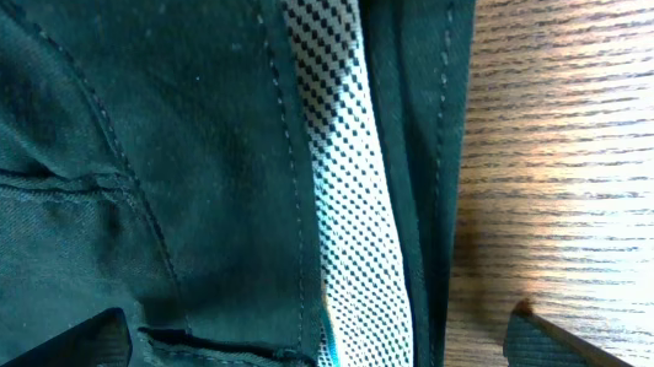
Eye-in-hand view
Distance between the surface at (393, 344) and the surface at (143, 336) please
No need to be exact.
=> Approximately 8 cm.
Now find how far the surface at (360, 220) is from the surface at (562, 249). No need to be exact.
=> ~4 cm
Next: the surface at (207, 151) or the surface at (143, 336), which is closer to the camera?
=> It's the surface at (207, 151).
